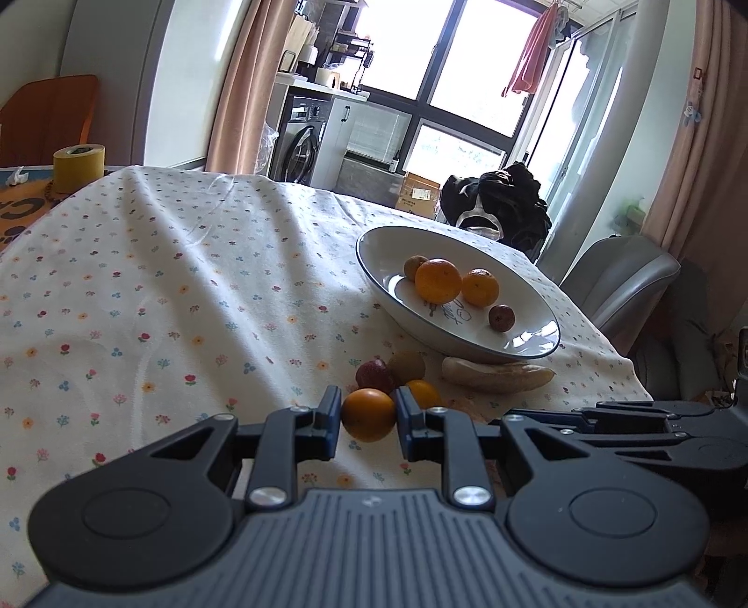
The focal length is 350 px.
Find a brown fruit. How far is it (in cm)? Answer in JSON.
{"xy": [372, 374], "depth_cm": 20.7}
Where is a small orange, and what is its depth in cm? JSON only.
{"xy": [437, 277], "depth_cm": 31.0}
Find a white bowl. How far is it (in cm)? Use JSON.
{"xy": [450, 336], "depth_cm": 22.8}
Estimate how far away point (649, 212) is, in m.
0.98
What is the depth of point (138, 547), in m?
0.04
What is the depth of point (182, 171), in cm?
44.4
